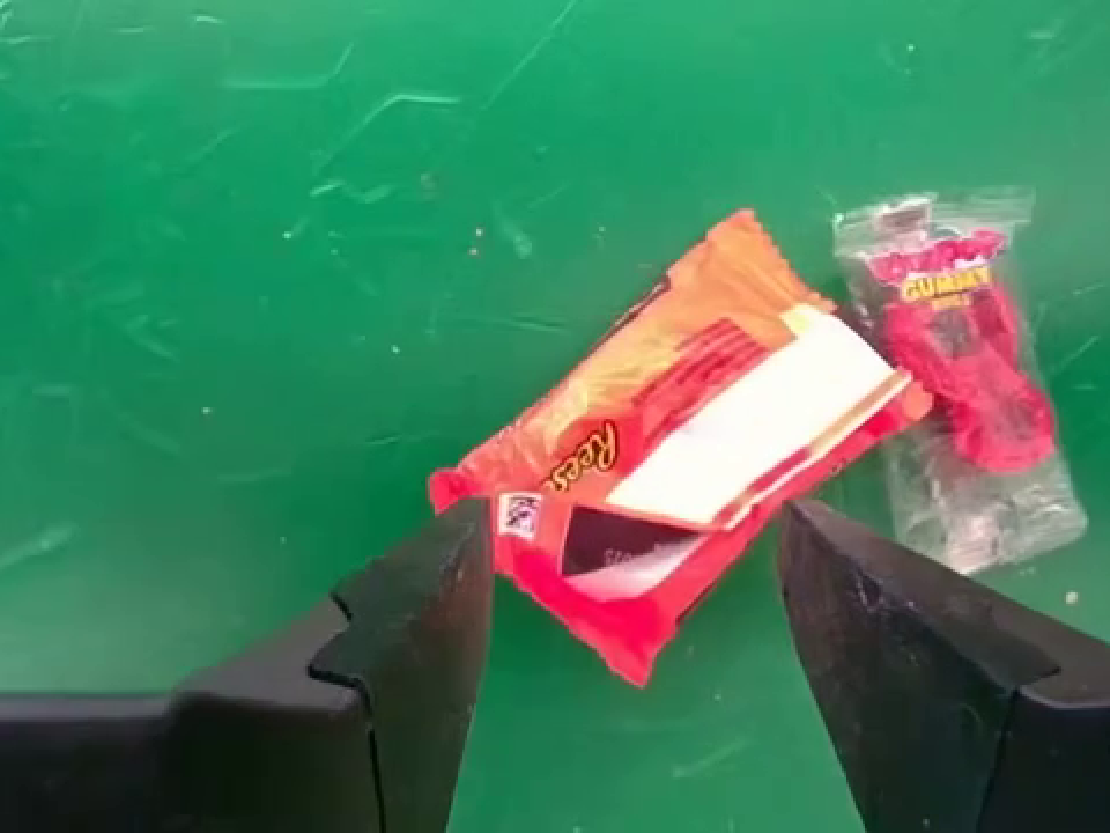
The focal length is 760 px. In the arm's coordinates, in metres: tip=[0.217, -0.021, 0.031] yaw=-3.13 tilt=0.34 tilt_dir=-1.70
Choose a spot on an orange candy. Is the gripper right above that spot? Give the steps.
Orange candy: at (681, 440)
Going straight down, the gripper lands at: (636, 514)
Offset right in the picture ≈ 0.008 m
Offset up in the picture ≈ 0.013 m
Picture right, in the arm's axes = (cos(yaw), sin(yaw)) = (cos(-3.13), sin(-3.13)) = (-1.000, -0.012)
Picture up, in the arm's axes = (-sin(yaw), cos(yaw)) = (0.012, -1.000)
Move = offset right × picture right + offset up × picture up = 0.008 × (-1.000, -0.012) + 0.013 × (0.012, -1.000) = (-0.008, -0.013) m
Goal = tip + move = (0.217, -0.021) + (-0.008, -0.013) = (0.209, -0.034) m
Length of the move = √((-0.008)² + (-0.013)²) = 0.015 m
Lined up (within 0.02 m)? 0.015 < 0.02, so yes
